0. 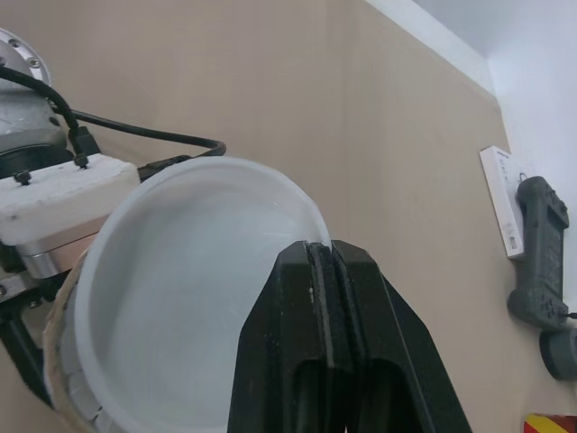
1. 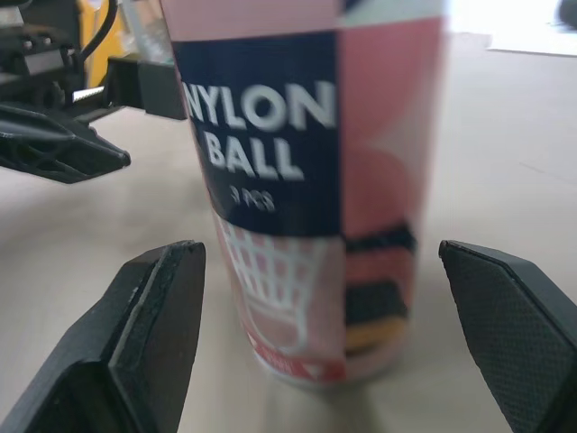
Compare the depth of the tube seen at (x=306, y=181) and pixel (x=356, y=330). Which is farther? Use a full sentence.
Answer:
Depth comparison of the tube seen at (x=306, y=181) and pixel (x=356, y=330): the farther is pixel (x=356, y=330).
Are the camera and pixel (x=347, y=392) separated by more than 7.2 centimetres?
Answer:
Yes.
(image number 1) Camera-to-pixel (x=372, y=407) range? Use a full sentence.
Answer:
Pixel (x=372, y=407) appears at a camera distance of 10.3 centimetres.
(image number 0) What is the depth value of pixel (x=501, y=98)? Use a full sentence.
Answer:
Pixel (x=501, y=98) appears at a camera distance of 68.4 centimetres.
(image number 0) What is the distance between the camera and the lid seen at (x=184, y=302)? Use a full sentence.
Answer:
The camera is separated from the lid seen at (x=184, y=302) by 10.2 centimetres.
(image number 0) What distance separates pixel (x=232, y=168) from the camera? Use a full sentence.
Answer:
Pixel (x=232, y=168) appears at a camera distance of 10.4 centimetres.
